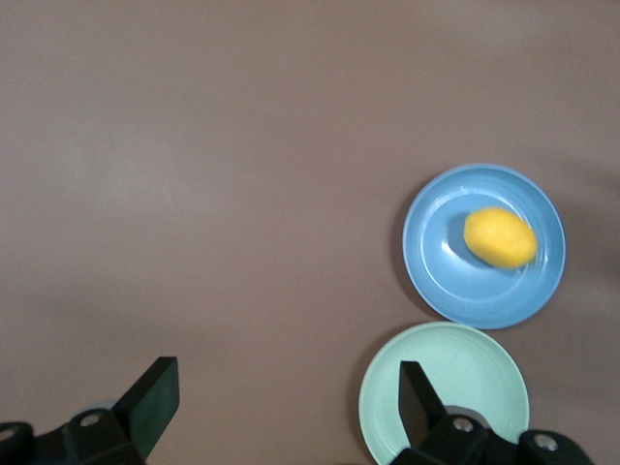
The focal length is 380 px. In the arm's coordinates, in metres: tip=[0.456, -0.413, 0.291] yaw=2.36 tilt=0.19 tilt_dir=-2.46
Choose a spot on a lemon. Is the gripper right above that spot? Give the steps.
Lemon: pixel (499, 236)
Spot straight below the gripper: (301, 312)
Gap right in the image ≈ 0.223 m
Gap up in the image ≈ 0.083 m
Image right, in the arm's axes = (cos(yaw), sin(yaw)) = (cos(2.36), sin(2.36)) = (-0.710, 0.704)
Image up, in the arm's axes = (-sin(yaw), cos(yaw)) = (-0.704, -0.710)
Move = gap right × image right + gap up × image up = 0.223 × (-0.710, 0.704) + 0.083 × (-0.704, -0.710) = (-0.217, 0.098) m
Goal = tip + move = (0.456, -0.413) + (-0.217, 0.098) = (0.239, -0.315) m
Length of the move = √((-0.217)² + 0.098²) = 0.238 m
Lined up (within 0.02 m)? 0.238 ≥ 0.02, so no
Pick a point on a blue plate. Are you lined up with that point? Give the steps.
Blue plate: pixel (427, 262)
Spot straight below the gripper: (301, 312)
Gap right in the image ≈ 0.157 m
Gap up in the image ≈ 0.059 m
Image right, in the arm's axes = (cos(yaw), sin(yaw)) = (cos(2.36), sin(2.36)) = (-0.710, 0.704)
Image up, in the arm's axes = (-sin(yaw), cos(yaw)) = (-0.704, -0.710)
Move = gap right × image right + gap up × image up = 0.157 × (-0.710, 0.704) + 0.059 × (-0.704, -0.710) = (-0.153, 0.069) m
Goal = tip + move = (0.456, -0.413) + (-0.153, 0.069) = (0.303, -0.344) m
Length of the move = √((-0.153)² + 0.069²) = 0.168 m
Lined up (within 0.02 m)? 0.168 ≥ 0.02, so no
